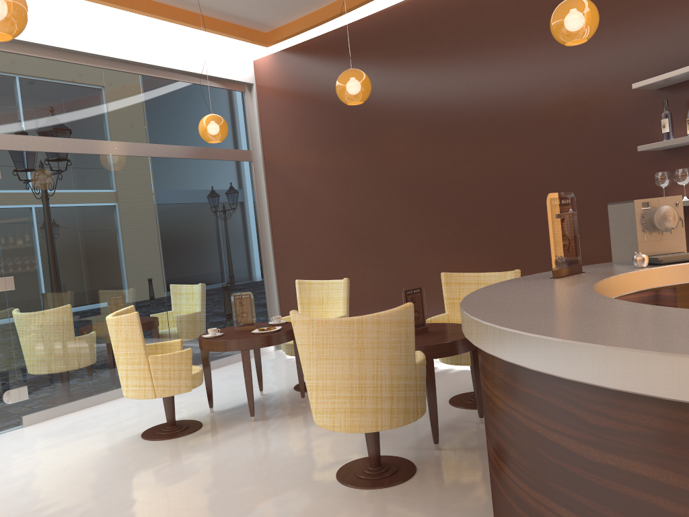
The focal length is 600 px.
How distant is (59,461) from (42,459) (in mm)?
193

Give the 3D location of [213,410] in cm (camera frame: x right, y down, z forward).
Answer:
(-115, 134, 526)

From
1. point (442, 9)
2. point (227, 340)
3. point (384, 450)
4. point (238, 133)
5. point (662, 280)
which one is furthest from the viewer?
point (238, 133)

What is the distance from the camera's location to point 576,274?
2.95 meters

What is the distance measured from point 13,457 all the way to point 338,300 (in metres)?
3.03

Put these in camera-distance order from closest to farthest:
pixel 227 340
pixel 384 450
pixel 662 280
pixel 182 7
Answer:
pixel 662 280 → pixel 384 450 → pixel 227 340 → pixel 182 7

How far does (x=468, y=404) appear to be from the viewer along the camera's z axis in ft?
15.2

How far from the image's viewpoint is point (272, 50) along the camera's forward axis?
7.68 metres

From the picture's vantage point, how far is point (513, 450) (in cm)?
187

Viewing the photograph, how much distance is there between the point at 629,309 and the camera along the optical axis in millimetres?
1799

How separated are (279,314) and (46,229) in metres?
3.15

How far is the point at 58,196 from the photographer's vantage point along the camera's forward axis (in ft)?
18.8

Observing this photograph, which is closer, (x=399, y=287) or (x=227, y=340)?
(x=227, y=340)

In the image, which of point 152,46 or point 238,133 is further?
point 238,133

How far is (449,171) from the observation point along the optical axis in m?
6.07

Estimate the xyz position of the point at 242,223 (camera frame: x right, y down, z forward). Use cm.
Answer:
(-129, -45, 758)

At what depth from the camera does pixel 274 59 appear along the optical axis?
7.54m

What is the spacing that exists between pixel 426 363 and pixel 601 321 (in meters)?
2.15

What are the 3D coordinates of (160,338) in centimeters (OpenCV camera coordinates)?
(-202, 88, 653)

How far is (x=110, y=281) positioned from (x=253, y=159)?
256cm

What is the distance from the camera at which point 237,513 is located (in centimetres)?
318

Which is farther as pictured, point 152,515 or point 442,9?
point 442,9

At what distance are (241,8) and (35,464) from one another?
16.1 feet
